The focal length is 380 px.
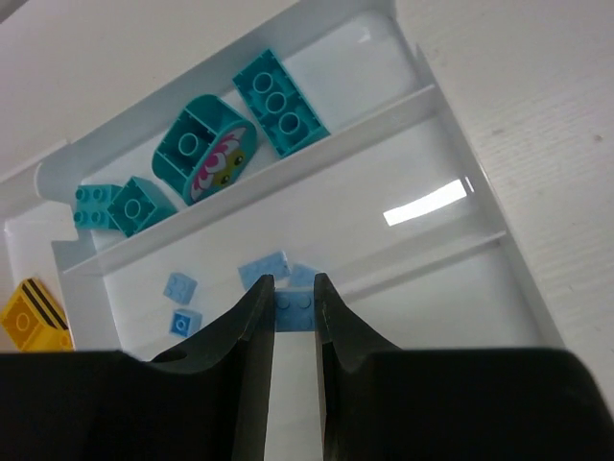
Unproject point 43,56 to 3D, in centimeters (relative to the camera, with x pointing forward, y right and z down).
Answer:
(32.4, -23.0, -15.3)

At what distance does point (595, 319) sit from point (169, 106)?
0.905 ft

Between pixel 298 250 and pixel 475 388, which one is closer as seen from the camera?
pixel 475 388

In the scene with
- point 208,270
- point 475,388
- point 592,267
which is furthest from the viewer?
point 208,270

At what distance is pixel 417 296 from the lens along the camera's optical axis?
0.211m

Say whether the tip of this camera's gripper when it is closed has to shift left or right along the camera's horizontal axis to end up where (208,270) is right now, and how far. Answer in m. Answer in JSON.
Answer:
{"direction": "left", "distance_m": 0.062}

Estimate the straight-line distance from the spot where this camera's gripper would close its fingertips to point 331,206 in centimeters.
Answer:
9.1

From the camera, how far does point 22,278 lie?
31.1cm

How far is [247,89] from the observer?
0.239 metres

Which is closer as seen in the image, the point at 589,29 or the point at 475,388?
the point at 475,388

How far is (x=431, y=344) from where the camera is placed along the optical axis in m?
0.207

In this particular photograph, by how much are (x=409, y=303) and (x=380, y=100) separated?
4.72 inches

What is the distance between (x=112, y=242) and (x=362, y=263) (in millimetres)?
187

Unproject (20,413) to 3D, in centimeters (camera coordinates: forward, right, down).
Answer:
(3.1, -2.4, 1.5)

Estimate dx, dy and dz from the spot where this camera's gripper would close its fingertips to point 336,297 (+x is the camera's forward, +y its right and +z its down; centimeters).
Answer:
(-3.5, 1.3, 0.0)

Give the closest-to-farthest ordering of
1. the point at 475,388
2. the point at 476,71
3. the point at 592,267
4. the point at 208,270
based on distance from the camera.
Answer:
1. the point at 475,388
2. the point at 592,267
3. the point at 476,71
4. the point at 208,270

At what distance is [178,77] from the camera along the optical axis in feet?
0.757

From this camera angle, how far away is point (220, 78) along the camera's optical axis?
0.799 feet

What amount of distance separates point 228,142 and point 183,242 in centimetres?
8.3

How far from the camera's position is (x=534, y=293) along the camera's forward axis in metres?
0.180

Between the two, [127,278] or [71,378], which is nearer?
[71,378]

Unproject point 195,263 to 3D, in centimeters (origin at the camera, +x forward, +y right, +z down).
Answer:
(25.8, -7.7, 2.1)

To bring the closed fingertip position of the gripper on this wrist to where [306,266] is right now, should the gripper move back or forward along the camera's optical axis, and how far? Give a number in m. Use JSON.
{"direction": "forward", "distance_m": 0.081}

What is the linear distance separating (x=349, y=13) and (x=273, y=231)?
141mm

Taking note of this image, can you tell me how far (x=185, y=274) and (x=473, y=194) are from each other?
0.619 ft

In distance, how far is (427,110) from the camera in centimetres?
20.9

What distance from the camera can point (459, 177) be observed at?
0.209m
